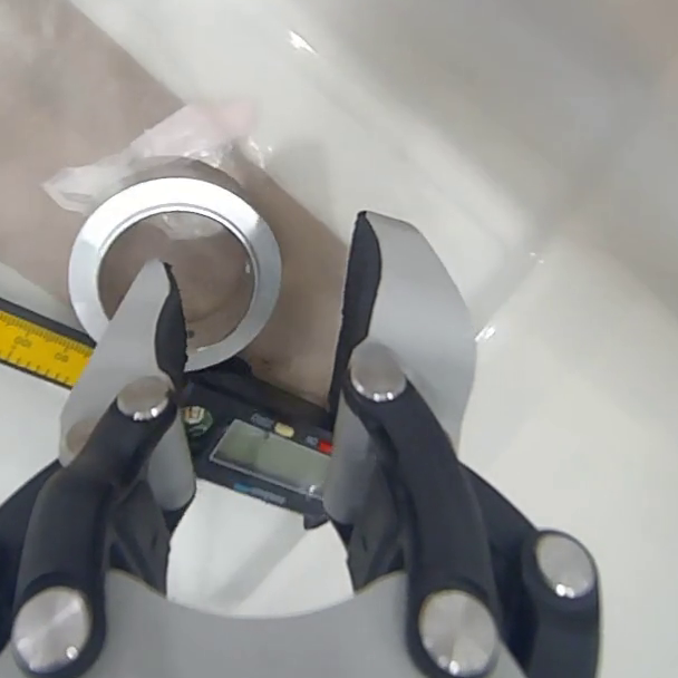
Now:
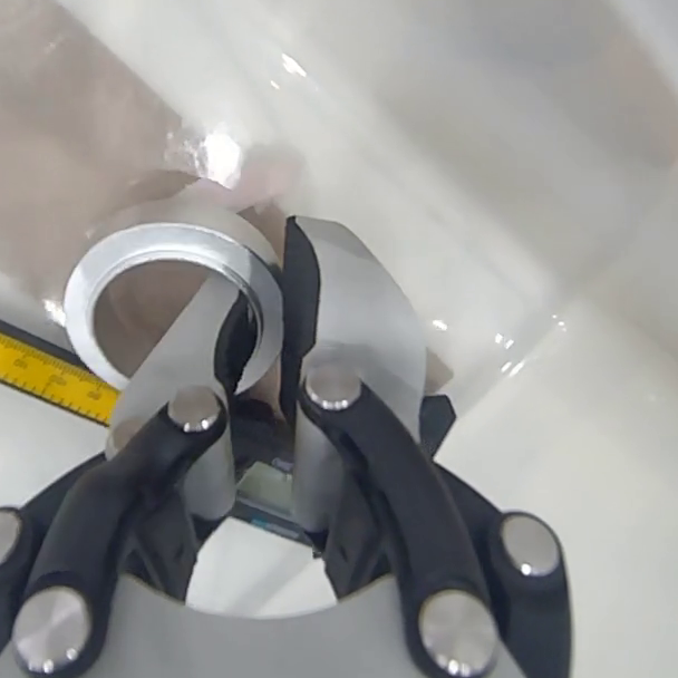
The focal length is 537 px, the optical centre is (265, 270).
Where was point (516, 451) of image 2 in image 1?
[503, 406]
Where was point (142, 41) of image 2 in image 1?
out of view
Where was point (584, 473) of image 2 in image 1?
[574, 428]
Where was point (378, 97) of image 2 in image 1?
[333, 32]
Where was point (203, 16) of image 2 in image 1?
out of view
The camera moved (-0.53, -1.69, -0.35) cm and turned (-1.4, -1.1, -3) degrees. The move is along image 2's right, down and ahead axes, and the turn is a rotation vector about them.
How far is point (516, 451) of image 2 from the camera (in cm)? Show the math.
In image 1: (503, 406)
Lens distortion: small
Without the rotation = (503, 406) rotated by (1.4, 1.1, 3) degrees = (507, 406)
Disparity in y = 406 - 451 = -45 px
Pixels from centre = 406 - 270 = 136 px
Depth = (focal length * move down - pixels from centre * move ahead) / disparity = (537 * (-1.69) - 136 * (-0.35)) / (-45) = (-907.53 - (-47.6)) / (-45) = -859.93 / (-45) = 19.1 cm
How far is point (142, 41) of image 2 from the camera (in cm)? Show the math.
In image 1: out of view, so can't triangulate
Estimated depth ~ 11.3 cm
